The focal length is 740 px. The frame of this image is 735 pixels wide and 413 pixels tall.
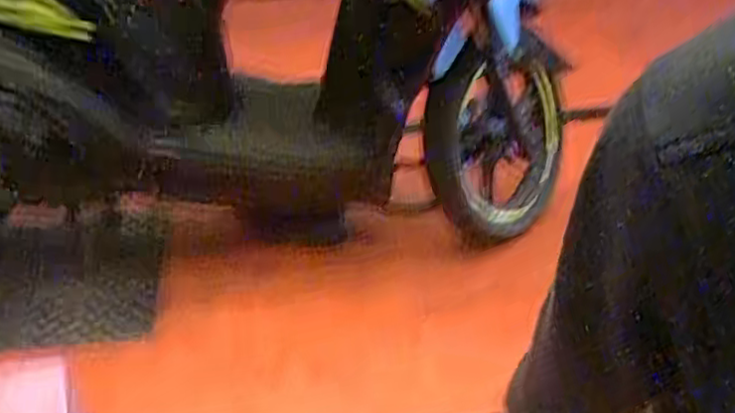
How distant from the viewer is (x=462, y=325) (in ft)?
4.829

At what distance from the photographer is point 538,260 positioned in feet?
5.024

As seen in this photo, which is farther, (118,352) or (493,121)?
(493,121)

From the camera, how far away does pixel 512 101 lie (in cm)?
179.8

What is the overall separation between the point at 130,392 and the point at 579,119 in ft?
4.798

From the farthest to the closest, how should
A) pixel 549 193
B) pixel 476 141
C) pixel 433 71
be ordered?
1. pixel 549 193
2. pixel 476 141
3. pixel 433 71

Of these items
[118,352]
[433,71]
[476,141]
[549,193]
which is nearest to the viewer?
[118,352]

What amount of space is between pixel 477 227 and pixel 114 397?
3.270ft

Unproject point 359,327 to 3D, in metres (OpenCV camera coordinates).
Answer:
(-0.016, 0.225, 1.370)

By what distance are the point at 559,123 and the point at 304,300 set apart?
3.085 ft

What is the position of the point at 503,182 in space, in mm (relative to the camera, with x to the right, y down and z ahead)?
(339, -61, 1841)

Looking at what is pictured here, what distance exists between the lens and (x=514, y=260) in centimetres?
153.7

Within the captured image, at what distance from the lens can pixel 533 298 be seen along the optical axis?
153.8 centimetres

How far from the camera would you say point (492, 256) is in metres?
1.552

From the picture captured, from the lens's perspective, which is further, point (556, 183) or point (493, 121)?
point (556, 183)

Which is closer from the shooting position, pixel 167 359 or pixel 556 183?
pixel 167 359

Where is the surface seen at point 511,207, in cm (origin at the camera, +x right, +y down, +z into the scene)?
(36.9, 0.4, 188.9)

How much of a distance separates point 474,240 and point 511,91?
15.09 inches

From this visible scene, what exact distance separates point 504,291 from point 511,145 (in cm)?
46.6

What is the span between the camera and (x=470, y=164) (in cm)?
174.8

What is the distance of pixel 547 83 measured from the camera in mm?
1929

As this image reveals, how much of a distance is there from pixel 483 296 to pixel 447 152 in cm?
38.6

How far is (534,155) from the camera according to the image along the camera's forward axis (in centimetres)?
189.7
